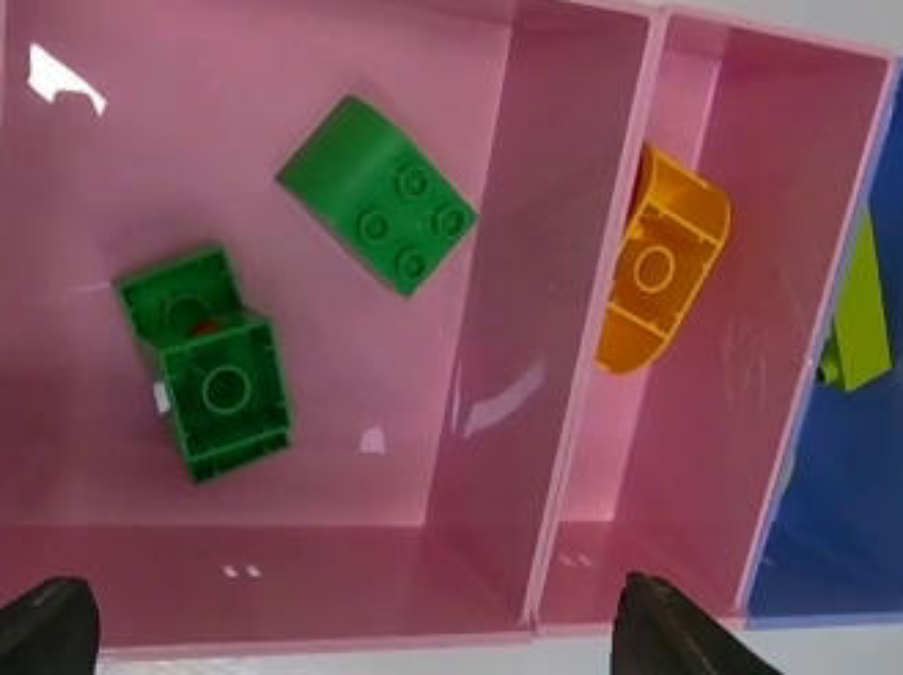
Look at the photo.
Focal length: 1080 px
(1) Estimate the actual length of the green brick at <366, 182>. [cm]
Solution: 5.0
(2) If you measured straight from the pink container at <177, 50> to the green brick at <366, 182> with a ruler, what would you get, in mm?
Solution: 60
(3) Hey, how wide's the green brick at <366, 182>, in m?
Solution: 0.032
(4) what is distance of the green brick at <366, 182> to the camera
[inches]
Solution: 11.5
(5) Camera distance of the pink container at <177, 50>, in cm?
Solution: 28.3
